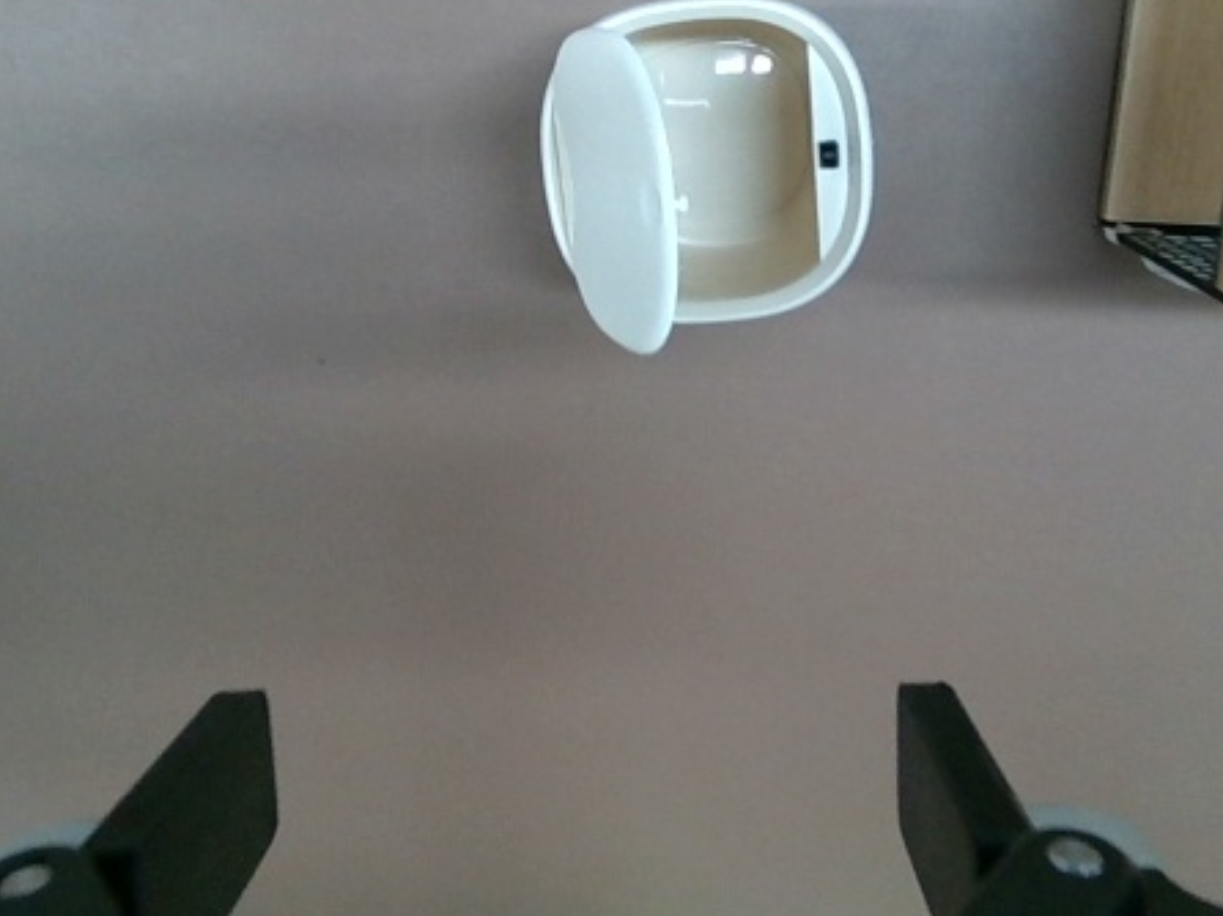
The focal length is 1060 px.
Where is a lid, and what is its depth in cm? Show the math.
Position in the image: (610, 143)
Edge pixels: (595, 30), (625, 347)
Size in the image = sqrt((625 - 595)**2 + (347 - 30)**2) = 318 px
Real size ~ 12.4 cm
Distance from the camera = focal length * real size / size in the image = 1060 * 12.4 / 318 = 41.3 cm
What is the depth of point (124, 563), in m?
0.653
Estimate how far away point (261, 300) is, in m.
0.602
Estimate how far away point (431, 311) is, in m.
0.594
